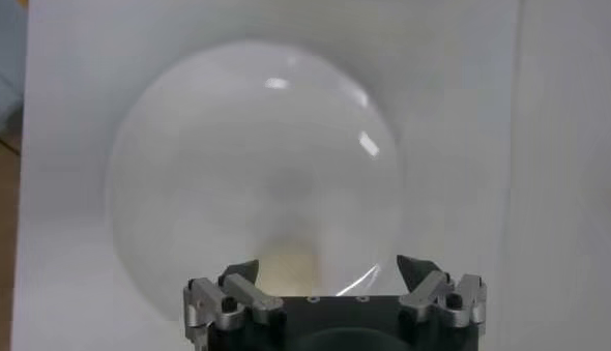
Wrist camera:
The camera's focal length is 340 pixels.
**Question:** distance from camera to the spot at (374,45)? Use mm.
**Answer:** 430

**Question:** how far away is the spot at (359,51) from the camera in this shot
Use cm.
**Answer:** 42.3

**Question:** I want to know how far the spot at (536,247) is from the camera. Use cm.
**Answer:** 46.6

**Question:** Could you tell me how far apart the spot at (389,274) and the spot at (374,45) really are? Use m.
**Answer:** 0.291

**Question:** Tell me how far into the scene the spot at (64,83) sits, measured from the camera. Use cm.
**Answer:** 32.3

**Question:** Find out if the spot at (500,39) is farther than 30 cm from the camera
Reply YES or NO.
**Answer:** YES

